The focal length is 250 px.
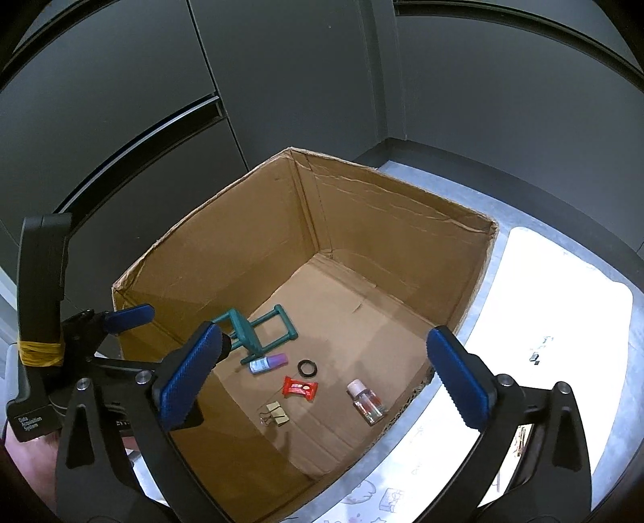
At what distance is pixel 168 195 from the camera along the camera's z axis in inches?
10.37

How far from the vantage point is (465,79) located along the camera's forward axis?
33.8 cm

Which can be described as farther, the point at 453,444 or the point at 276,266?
the point at 276,266

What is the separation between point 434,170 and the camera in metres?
0.61

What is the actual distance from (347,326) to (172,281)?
24.0 cm

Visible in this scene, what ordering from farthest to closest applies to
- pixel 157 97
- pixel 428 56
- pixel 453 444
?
pixel 428 56 > pixel 453 444 > pixel 157 97

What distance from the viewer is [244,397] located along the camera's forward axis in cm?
30.1

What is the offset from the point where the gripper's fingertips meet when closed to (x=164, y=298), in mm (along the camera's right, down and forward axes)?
(-186, 15, 113)

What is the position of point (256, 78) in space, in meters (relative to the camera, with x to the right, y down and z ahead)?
(-0.087, -0.230, 0.255)

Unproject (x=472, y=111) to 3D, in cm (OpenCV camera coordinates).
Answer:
(30.8, -29.6, 38.0)

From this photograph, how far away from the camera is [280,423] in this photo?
0.27 meters

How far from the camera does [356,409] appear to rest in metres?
0.28

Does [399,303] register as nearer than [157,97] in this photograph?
No

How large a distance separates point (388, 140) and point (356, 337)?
15.85 inches

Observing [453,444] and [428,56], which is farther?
[428,56]

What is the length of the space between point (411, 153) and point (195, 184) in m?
0.52

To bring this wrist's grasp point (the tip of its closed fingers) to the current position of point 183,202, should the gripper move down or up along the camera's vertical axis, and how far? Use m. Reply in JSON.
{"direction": "up", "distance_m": 0.105}

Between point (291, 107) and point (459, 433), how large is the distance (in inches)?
20.08

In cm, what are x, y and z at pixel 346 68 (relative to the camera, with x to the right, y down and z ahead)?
(3.9, -30.8, 32.4)

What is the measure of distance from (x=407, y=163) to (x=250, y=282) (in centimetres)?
49.1

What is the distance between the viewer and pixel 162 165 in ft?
0.79

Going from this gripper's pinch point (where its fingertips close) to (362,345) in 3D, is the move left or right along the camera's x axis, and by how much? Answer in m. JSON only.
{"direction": "right", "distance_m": 0.054}

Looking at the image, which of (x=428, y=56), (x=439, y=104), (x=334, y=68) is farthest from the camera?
(x=439, y=104)

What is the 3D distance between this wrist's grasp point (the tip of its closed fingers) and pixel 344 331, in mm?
225

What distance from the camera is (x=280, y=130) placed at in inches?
12.60

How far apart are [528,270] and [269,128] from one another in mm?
509

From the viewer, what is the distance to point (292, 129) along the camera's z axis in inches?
13.06
